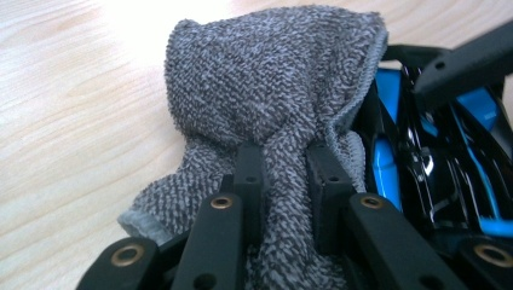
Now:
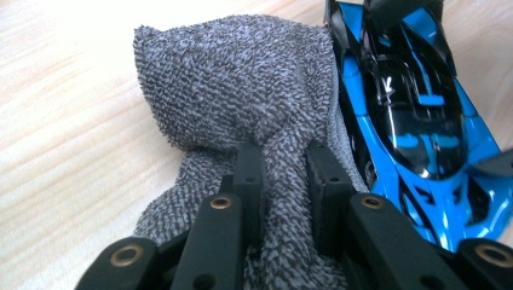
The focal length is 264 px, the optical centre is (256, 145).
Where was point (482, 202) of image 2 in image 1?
moved
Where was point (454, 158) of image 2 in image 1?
moved
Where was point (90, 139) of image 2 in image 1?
[58, 222]
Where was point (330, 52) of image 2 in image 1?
[360, 147]
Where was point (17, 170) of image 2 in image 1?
out of view
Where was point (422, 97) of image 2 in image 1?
[488, 225]
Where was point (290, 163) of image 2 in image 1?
moved
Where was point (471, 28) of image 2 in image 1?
out of view
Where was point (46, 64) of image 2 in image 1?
[31, 120]
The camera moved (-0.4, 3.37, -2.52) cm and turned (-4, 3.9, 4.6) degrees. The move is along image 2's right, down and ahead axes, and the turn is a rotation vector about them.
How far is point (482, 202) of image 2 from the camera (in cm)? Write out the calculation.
Match in image 1: it moved, so can't triangulate
Depth by eye ≈ 10.5 cm
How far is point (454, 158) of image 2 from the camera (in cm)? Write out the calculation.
Match in image 1: it moved, so can't triangulate
Depth by eye ≈ 11.0 cm
